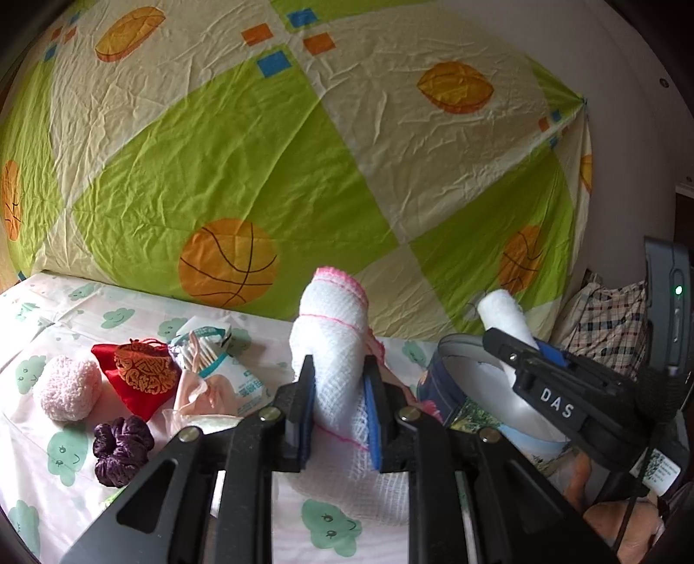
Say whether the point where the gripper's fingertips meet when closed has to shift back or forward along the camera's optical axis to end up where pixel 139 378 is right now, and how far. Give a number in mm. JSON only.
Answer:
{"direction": "forward", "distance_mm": 40}

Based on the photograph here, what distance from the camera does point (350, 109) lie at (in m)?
0.291

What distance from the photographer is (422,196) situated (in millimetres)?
365

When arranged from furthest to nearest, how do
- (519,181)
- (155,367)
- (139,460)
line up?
1. (519,181)
2. (155,367)
3. (139,460)

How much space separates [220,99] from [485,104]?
0.418 meters

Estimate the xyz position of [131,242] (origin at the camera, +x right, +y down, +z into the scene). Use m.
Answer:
(-0.307, -0.080, 0.298)

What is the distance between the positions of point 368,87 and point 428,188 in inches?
6.91

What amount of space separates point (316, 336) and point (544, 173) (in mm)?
604

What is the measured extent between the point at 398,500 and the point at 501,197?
1.637 ft

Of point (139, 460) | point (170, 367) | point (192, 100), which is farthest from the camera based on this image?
point (192, 100)

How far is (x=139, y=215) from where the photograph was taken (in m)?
0.285

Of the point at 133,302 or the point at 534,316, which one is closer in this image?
the point at 133,302

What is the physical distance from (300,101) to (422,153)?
18.8 cm

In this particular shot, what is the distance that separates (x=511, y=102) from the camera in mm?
318

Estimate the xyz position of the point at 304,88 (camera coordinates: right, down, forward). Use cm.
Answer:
(-4.6, -27.4, 26.8)

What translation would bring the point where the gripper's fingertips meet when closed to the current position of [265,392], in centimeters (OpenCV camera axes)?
(-7.1, 5.8, 10.7)

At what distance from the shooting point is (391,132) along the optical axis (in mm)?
315

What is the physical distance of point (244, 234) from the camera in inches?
13.13

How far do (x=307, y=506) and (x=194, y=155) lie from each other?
15.65 inches

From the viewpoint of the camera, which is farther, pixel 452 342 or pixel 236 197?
pixel 452 342

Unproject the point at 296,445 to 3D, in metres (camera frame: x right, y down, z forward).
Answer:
(-0.013, 0.044, 0.070)

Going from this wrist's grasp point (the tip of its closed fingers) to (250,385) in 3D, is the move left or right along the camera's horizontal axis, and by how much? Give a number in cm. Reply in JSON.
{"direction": "left", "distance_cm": 8.5}

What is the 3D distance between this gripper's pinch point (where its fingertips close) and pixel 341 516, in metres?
0.131

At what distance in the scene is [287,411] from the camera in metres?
0.081

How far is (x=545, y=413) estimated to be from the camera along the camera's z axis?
0.283 ft

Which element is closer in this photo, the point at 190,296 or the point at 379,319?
the point at 190,296

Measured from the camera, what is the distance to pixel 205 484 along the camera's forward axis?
55 millimetres
